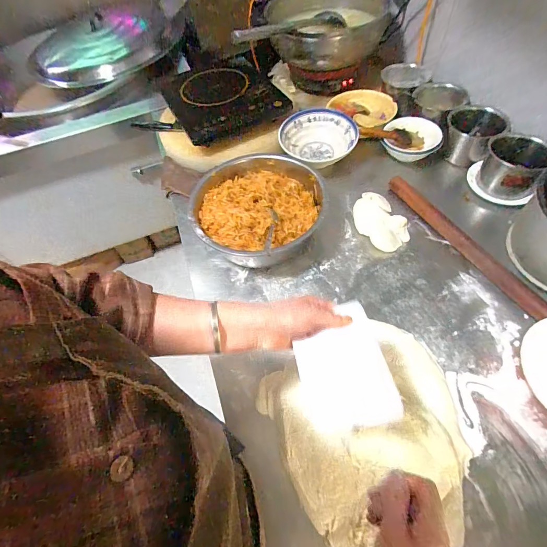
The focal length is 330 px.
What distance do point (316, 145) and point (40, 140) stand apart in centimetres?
101.1

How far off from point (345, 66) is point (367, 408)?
103.5 cm

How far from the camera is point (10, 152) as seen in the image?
4.004ft

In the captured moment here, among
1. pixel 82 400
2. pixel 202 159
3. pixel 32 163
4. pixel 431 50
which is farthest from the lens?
pixel 32 163

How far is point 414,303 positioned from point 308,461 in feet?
1.17

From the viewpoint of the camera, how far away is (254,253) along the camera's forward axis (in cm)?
62.2

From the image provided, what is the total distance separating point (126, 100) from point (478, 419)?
1.44m

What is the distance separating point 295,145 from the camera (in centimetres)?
91.5

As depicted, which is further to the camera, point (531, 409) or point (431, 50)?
point (431, 50)

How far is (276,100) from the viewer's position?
3.053 ft

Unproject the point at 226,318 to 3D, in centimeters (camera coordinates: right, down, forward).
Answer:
(-5.3, 5.1, 36.9)

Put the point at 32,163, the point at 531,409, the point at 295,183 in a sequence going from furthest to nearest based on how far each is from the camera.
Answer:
the point at 32,163 > the point at 295,183 > the point at 531,409

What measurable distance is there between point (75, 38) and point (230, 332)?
1613mm

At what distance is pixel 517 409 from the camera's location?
522 mm

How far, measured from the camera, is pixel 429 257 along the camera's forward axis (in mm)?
703

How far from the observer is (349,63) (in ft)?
3.44

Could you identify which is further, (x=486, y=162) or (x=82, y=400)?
(x=486, y=162)

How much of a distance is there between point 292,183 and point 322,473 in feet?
1.94

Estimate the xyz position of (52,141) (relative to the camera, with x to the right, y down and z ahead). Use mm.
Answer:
(-805, -481, 1200)

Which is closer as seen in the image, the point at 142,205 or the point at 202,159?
the point at 202,159

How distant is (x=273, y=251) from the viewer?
0.61m

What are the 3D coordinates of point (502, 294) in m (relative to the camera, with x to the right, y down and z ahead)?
(0.440, 0.040, 0.633)

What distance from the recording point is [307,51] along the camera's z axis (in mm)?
957
